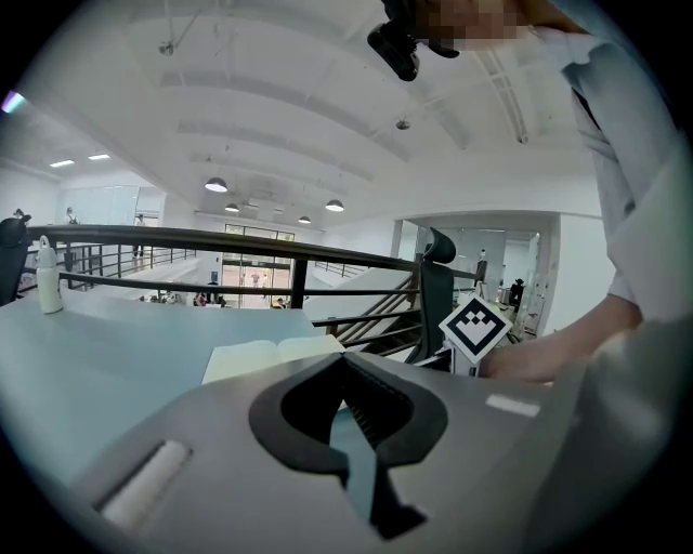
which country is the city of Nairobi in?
Kenya
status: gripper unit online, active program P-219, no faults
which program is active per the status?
The active program is P-219.
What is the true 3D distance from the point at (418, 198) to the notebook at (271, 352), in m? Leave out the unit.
4.27
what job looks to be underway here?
Someone seems to be working at a table with a hand-held gripper, though the exact task isn't clear.
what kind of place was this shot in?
It's a bright indoor space with white walls and ceiling, on an upper level with a railing.
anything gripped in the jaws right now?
No, the jaws don't appear to be holding anything.
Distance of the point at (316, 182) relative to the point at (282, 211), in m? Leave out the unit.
1.96
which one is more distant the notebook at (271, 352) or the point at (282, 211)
point at (282, 211)
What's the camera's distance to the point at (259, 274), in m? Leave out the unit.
7.21
